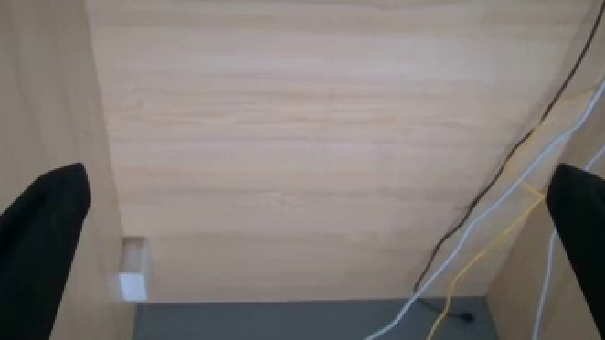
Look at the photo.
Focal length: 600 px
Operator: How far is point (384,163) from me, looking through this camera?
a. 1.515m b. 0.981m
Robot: b
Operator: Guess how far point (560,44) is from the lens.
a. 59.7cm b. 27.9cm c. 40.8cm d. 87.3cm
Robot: d
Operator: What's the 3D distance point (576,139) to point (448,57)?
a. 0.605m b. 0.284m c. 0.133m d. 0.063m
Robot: b
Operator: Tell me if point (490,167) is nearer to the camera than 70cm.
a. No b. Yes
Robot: a
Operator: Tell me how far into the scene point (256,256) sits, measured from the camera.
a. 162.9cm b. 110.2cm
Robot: b
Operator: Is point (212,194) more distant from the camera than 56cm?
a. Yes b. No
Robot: a
